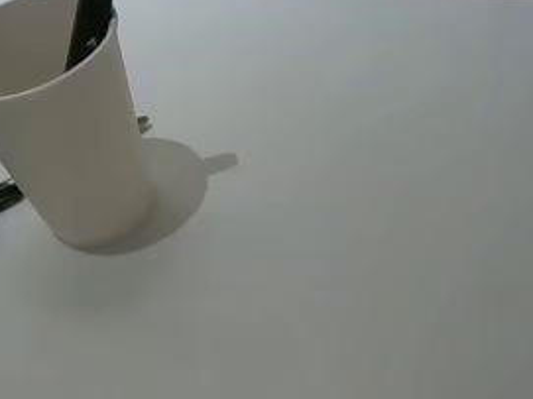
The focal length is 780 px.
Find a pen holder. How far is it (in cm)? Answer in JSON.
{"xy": [59, 128], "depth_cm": 35.2}
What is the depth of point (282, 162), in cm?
45.0
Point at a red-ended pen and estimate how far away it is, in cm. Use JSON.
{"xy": [91, 20], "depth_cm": 35.8}
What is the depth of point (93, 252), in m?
0.432
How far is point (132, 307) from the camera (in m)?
0.402
